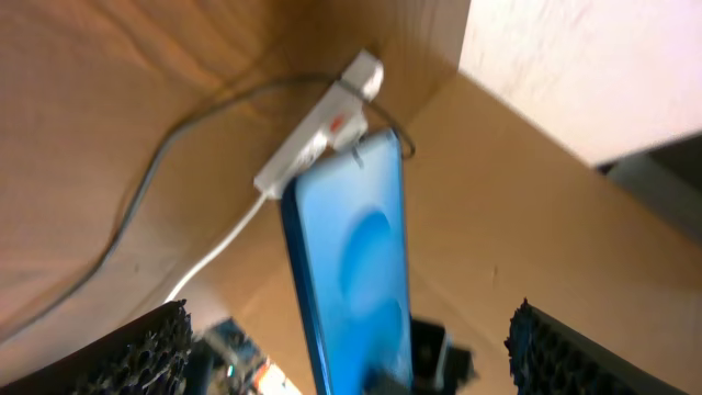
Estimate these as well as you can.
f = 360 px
**the spot at (133, 229) vs the spot at (69, 124), which is further away
Use a full sentence.**
Of the spot at (133, 229) and the spot at (69, 124), the one with the larger depth is the spot at (133, 229).

**Is the spot at (159, 41) at less than 500mm from the camera? (yes/no)**
Yes

**The spot at (386, 222) is how far from the spot at (69, 124)? (in mm) Use a full sentence.**
The distance separating the spot at (69, 124) and the spot at (386, 222) is roughly 195mm.

**Is it the spot at (507, 368) or the spot at (386, 222) that's farther from the camera? Use a full sentence.**
Given the spot at (507, 368) and the spot at (386, 222), the farther one from the lens is the spot at (507, 368).

